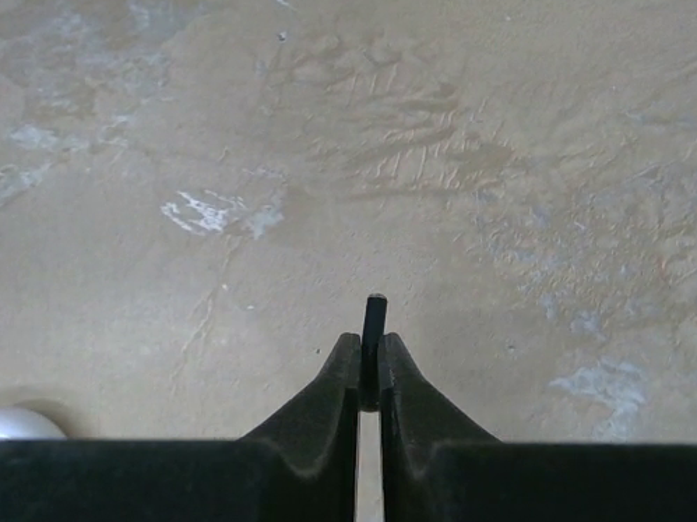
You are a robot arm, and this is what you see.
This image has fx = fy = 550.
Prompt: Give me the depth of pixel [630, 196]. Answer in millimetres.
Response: Pixel [630, 196] sits about 188 mm away.

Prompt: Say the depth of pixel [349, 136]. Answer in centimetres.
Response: Maybe 20.1 cm.

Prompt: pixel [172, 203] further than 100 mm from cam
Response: yes

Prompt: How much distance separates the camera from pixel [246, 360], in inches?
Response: I'd estimate 7.9 in.

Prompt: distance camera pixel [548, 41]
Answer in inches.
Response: Close to 7.6 in.

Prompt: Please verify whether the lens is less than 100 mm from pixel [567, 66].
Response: no

